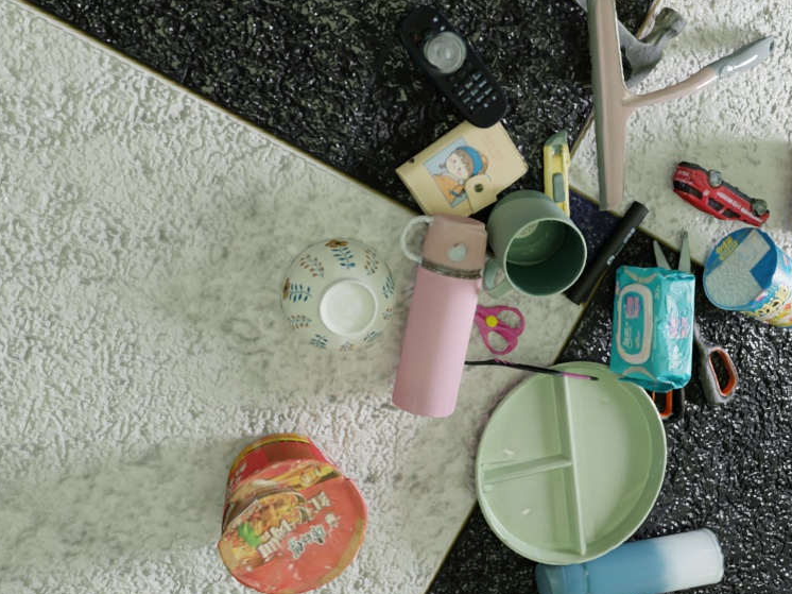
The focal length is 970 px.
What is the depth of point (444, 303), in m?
0.941
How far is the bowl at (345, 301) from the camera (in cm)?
95.5
